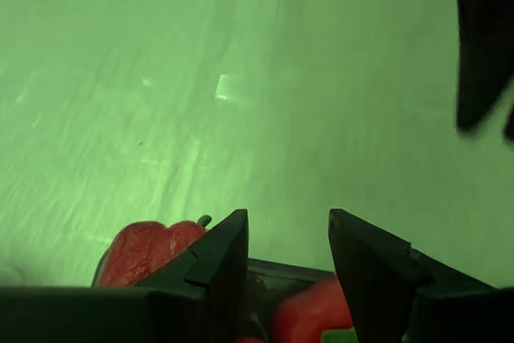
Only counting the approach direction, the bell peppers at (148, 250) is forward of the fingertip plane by 28 mm.
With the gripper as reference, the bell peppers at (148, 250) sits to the left.
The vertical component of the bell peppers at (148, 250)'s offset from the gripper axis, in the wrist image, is 28 mm down.
